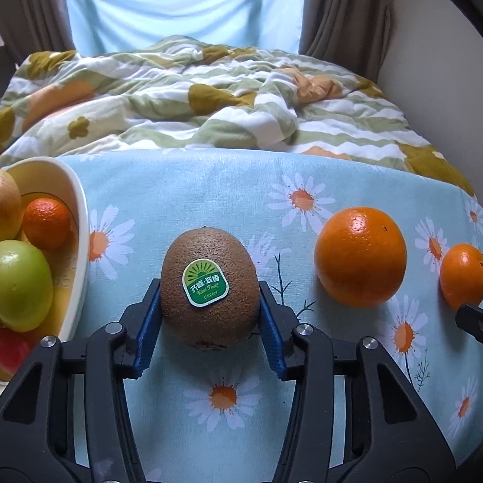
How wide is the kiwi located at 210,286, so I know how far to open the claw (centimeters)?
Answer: 4.6 cm
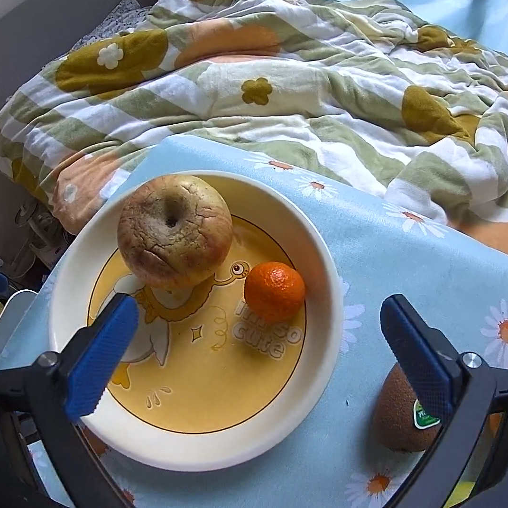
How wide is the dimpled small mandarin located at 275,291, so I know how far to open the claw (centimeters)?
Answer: 3.6 cm
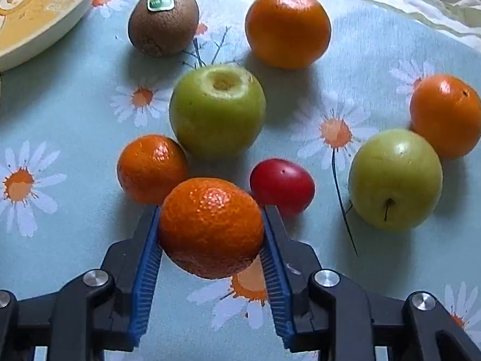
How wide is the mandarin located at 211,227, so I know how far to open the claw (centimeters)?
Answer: 3.4 cm
